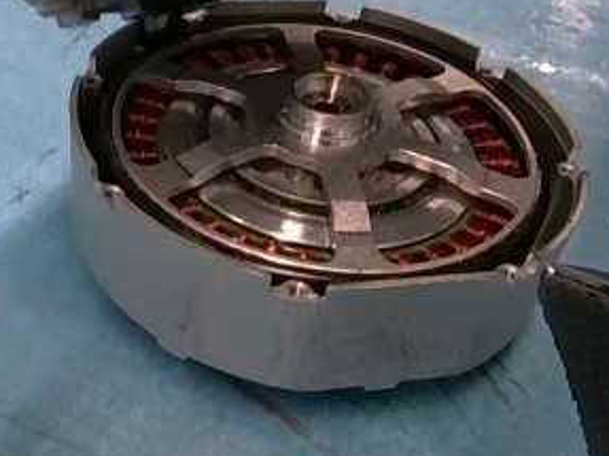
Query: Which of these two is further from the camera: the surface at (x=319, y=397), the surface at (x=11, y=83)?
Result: surface at (x=11, y=83)
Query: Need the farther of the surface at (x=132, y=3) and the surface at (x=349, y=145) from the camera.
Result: surface at (x=349, y=145)
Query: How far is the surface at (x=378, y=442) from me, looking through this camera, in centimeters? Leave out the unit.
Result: 13.9
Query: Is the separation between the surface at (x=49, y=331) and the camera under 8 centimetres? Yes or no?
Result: no
